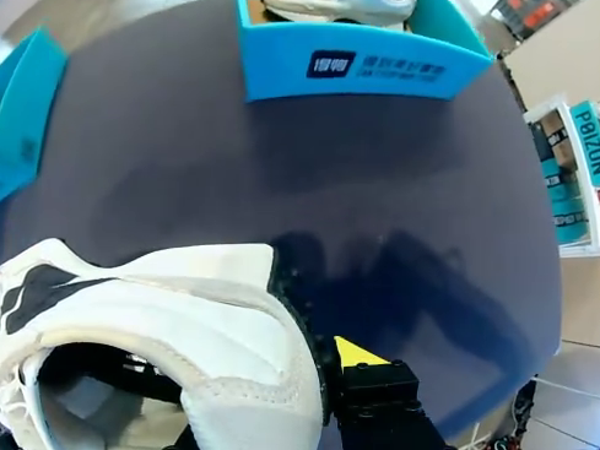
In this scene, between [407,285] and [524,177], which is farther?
[524,177]

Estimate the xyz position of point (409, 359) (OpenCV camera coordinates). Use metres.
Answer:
(0.158, 0.194, 0.313)

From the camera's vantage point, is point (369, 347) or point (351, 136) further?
point (351, 136)

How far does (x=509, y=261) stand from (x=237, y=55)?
23.74 inches

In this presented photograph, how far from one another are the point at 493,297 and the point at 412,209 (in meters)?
0.234

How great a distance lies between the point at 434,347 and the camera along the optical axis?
1.053 feet

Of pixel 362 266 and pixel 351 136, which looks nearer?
pixel 362 266

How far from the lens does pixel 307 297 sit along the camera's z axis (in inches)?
12.18

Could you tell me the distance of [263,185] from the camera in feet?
1.056

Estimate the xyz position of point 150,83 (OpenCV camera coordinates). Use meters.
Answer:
(-0.243, -0.232, 0.322)

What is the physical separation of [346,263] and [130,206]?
0.299 metres

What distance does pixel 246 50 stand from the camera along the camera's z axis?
23.5 cm

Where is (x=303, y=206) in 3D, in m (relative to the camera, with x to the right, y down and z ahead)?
(0.005, -0.023, 0.325)

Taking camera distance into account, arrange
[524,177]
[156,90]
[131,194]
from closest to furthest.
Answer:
[131,194] < [156,90] < [524,177]

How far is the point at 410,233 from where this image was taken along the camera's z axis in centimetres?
34.0

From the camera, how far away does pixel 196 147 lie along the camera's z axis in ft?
1.042

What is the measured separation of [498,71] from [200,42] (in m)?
0.728

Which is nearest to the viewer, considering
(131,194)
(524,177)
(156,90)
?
(131,194)

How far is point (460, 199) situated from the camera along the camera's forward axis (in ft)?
1.190

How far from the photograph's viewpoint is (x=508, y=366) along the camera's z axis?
0.339 m

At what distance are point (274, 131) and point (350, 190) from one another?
0.427 ft

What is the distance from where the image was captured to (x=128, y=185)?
298 mm

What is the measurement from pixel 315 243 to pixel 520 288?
43.3 cm
